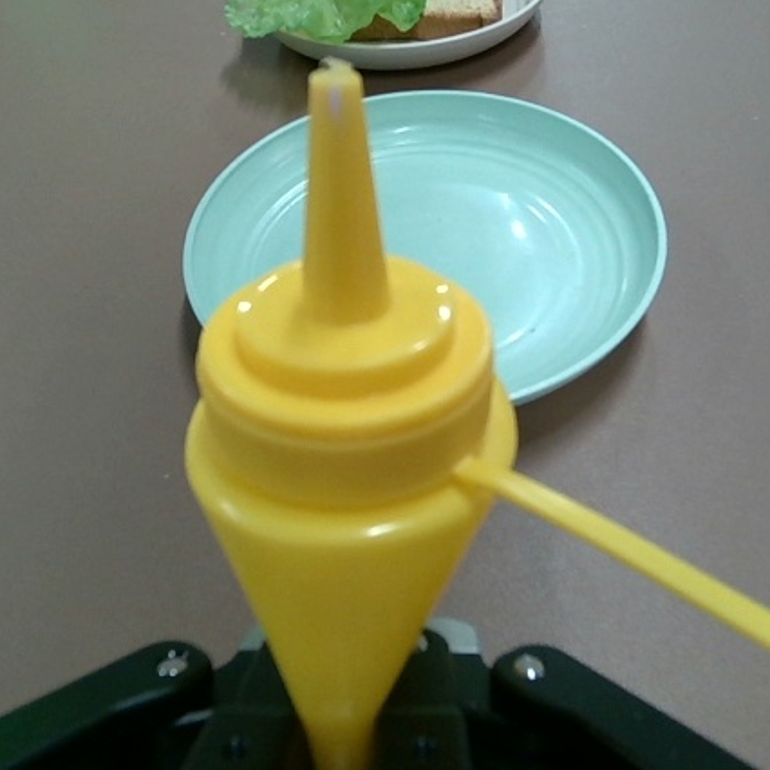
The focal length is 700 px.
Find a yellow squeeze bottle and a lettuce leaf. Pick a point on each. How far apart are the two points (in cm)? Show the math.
Yellow squeeze bottle: at (347, 380), depth ~ 9.6 cm
Lettuce leaf: at (322, 2), depth ~ 40.1 cm
Offset across the image ~ 20.5 cm
Depth offset = 40.1 - 9.6 = 30.5 cm
Total distance = sqrt(offset across the image**2 + depth offset**2) = sqrt(20.5**2 + 30.5**2) = 36.7 cm
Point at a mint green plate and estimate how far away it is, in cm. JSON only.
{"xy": [512, 199], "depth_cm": 33.2}
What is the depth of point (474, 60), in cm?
42.9
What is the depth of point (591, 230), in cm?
31.0
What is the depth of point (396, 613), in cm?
9.6
